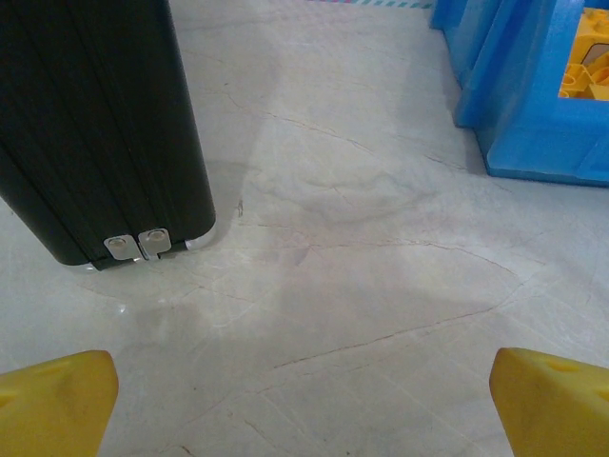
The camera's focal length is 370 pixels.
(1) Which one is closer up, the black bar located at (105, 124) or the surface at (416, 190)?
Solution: the black bar located at (105, 124)
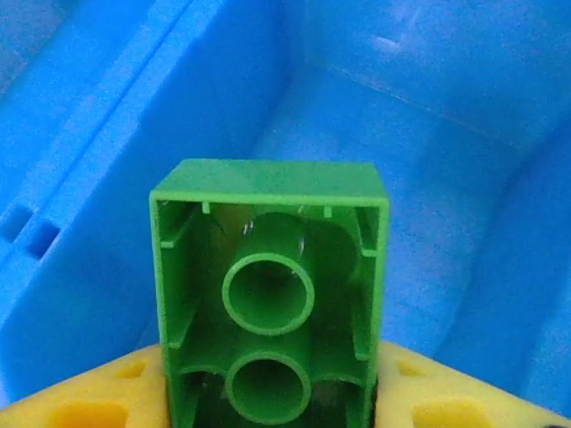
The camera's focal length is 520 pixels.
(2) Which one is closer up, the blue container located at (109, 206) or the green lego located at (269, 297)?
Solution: the green lego
